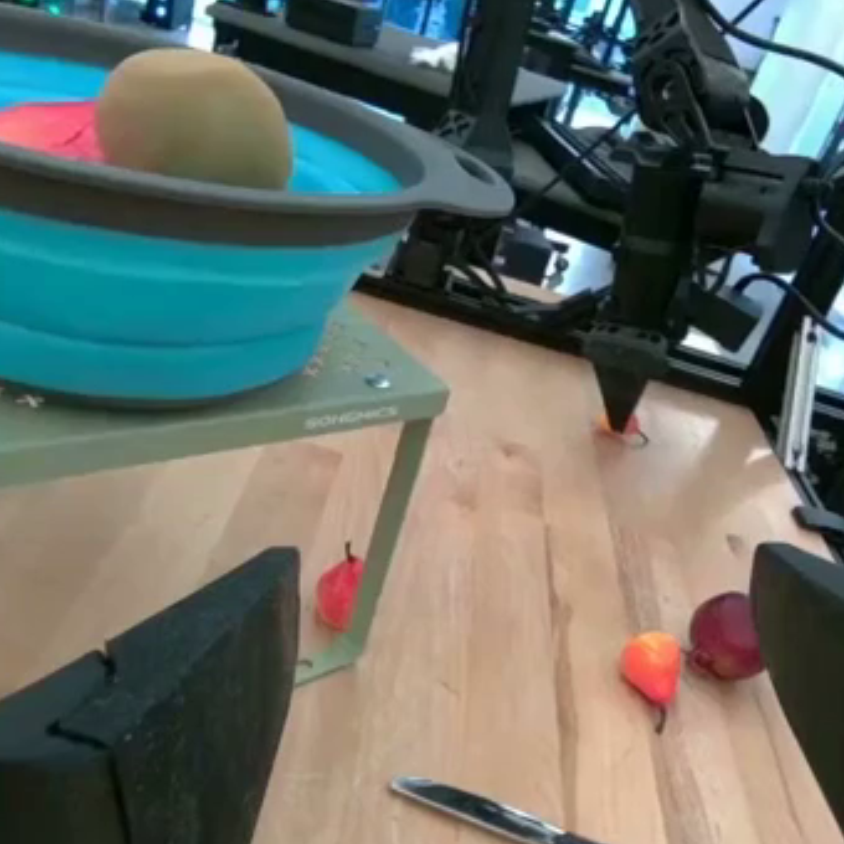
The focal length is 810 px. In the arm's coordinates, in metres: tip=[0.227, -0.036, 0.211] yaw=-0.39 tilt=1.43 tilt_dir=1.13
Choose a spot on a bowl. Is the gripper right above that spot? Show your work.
Bowl: pixel (103, 284)
Going straight down, the gripper lands: below the picture
Gap right in the picture ≈ -0.091 m
Gap up in the picture ≈ 0.097 m
Picture right, in the arm's axes = (cos(yaw), sin(yaw)) = (cos(-0.39), sin(-0.39)) = (0.925, -0.380)
Picture up, in the arm's axes = (-sin(yaw), cos(yaw)) = (0.380, 0.925)
Move = gap right × picture right + gap up × picture up = -0.091 × (0.925, -0.380) + 0.097 × (0.380, 0.925) = (-0.047, 0.124) m
Target = tip + move = (0.227, -0.036) + (-0.047, 0.124) = (0.180, 0.088) m
Distance to move = √((-0.047)² + 0.124²) = 0.133 m
Lined up (within 0.02 m)? 0.133 ≥ 0.02, so no
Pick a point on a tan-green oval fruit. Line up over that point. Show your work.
Tan-green oval fruit: pixel (189, 122)
Going straight down, the gripper lands: below the picture
Gap right in the picture ≈ -0.087 m
Gap up in the picture ≈ 0.140 m
Picture right, in the arm's axes = (cos(yaw), sin(yaw)) = (cos(-0.39), sin(-0.39)) = (0.925, -0.380)
Picture up, in the arm's axes = (-sin(yaw), cos(yaw)) = (0.380, 0.925)
Move = gap right × picture right + gap up × picture up = -0.087 × (0.925, -0.380) + 0.140 × (0.380, 0.925) = (-0.027, 0.163) m
Target = tip + move = (0.227, -0.036) + (-0.027, 0.163) = (0.200, 0.127) m
Distance to move = √((-0.027)² + 0.163²) = 0.165 m
Lined up already (within 0.02 m)? 0.165 ≥ 0.02, so no
